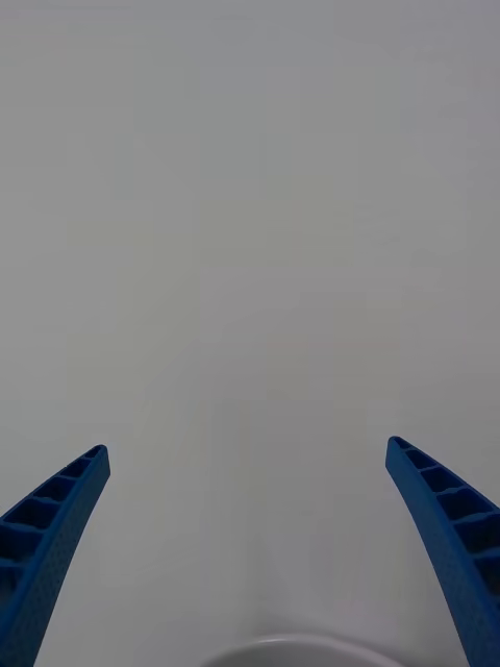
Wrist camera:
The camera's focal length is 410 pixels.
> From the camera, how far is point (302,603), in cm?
23.8
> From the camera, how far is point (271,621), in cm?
24.6
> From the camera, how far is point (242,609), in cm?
25.0
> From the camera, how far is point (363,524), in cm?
22.9
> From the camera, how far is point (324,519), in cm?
23.3
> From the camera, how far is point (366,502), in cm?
22.9
